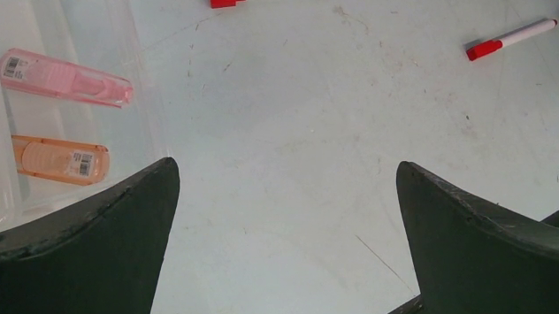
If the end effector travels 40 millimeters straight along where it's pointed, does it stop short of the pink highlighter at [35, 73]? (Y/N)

Y.

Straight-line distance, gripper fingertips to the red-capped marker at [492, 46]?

About 312 millimeters straight-line.

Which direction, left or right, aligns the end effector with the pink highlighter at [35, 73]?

Left, that's it.

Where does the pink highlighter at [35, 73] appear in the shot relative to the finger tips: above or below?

In the shot, the pink highlighter at [35, 73] is above the finger tips.

